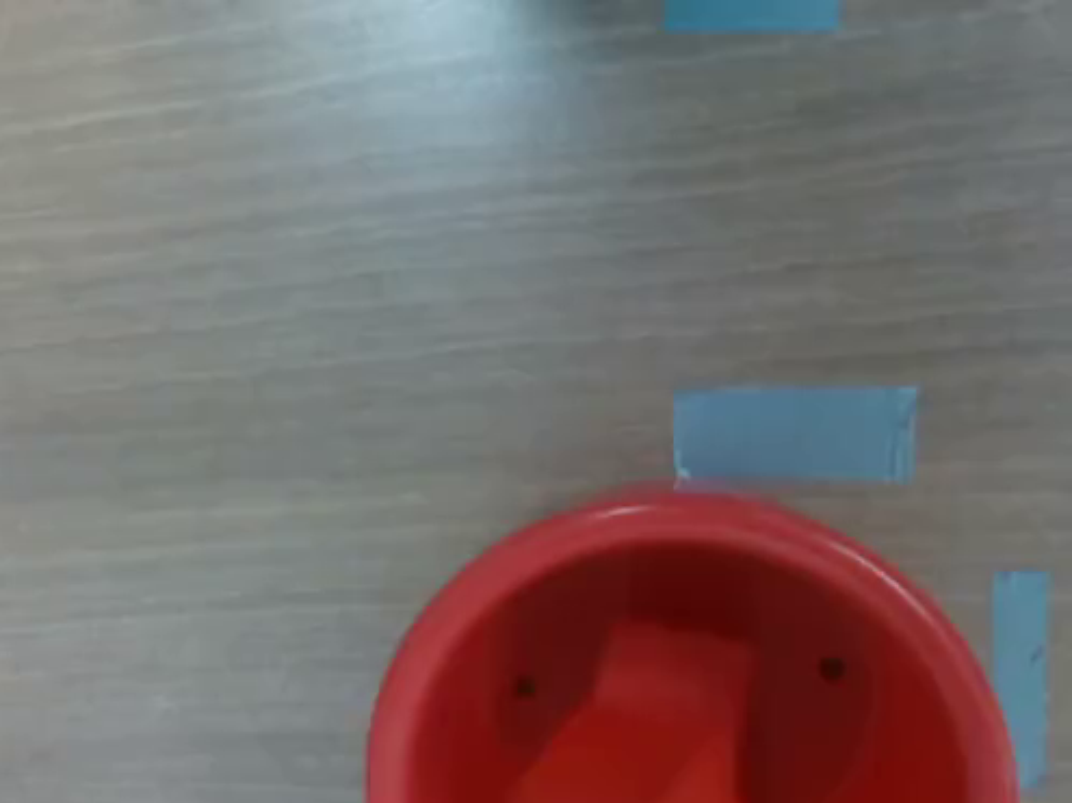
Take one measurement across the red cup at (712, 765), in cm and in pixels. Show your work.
True size ≈ 9.3 cm
Edges: (369, 765), (1012, 765)
Apparent size = 1012 - 369 = 643 px
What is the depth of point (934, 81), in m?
0.24
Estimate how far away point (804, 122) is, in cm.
24.6
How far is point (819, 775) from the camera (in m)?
0.26
